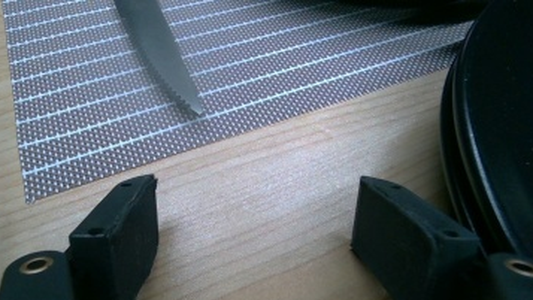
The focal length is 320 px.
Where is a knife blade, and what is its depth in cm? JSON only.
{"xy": [169, 60], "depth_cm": 13.8}
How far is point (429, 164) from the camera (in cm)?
12.1
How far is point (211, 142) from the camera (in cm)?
12.4
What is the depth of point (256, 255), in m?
0.102
